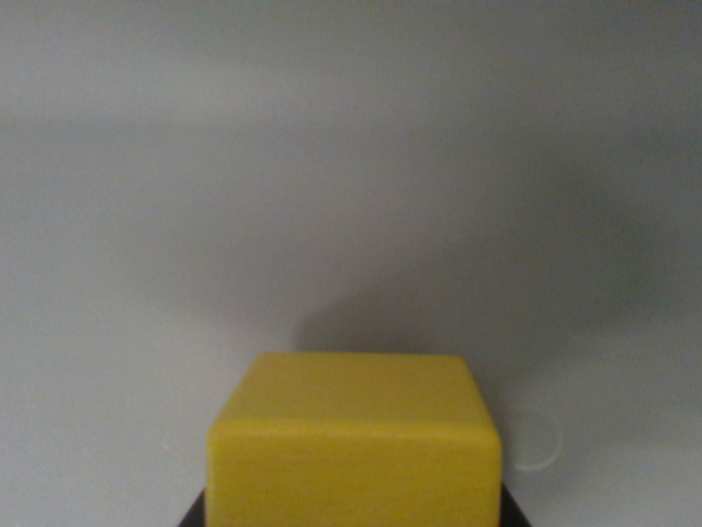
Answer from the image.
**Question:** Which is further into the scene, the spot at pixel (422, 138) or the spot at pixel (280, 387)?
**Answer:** the spot at pixel (422, 138)

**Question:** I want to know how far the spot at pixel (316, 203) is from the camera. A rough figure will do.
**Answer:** 141 millimetres

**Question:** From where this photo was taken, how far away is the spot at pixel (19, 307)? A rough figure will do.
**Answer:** 151 millimetres

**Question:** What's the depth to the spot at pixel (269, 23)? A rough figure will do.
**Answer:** 136 millimetres

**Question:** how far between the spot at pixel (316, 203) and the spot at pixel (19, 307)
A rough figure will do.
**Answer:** 71 millimetres

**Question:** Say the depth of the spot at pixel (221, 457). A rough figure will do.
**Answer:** 97 millimetres

